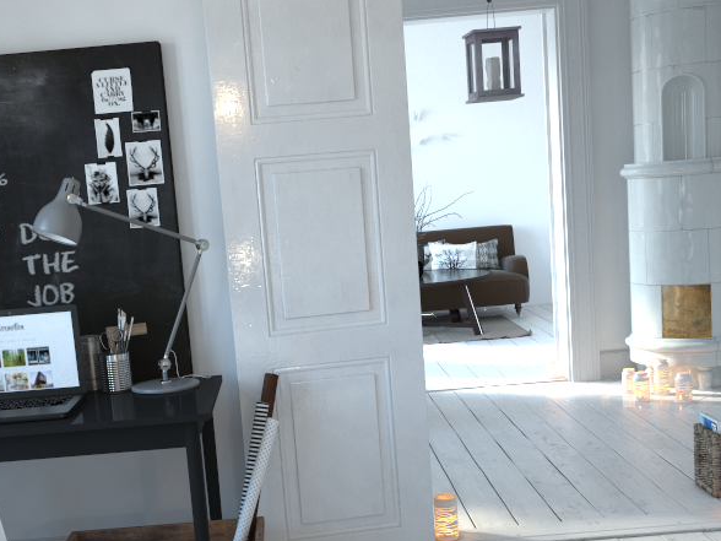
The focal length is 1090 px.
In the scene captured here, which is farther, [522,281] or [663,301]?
[522,281]

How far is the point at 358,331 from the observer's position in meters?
3.80

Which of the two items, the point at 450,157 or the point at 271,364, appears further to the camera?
the point at 450,157

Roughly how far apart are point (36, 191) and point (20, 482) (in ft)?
3.49

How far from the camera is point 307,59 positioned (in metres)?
3.71

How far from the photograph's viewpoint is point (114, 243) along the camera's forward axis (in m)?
3.77

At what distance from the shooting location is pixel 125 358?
141 inches

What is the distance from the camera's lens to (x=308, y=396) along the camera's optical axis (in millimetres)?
3779

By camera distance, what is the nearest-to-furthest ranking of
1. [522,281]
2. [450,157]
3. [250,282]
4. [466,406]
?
[250,282]
[466,406]
[522,281]
[450,157]

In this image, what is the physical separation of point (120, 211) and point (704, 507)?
2546mm

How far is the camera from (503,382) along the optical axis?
7137mm

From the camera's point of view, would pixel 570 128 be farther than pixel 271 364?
Yes

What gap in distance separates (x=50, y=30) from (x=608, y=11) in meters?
4.15

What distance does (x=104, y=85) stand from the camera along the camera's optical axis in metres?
3.73

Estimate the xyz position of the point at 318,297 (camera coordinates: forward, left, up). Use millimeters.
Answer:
(3764, 147, -94)

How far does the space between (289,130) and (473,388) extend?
3703mm

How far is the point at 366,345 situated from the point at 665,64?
11.4 feet

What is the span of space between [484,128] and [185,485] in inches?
298

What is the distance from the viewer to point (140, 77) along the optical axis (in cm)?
374

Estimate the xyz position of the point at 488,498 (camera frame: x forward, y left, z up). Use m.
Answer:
(4.65, -0.55, -0.98)

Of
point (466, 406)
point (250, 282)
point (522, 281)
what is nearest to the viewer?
point (250, 282)

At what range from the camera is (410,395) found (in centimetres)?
386

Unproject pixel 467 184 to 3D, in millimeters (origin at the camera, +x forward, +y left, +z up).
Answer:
(10957, -1049, 835)
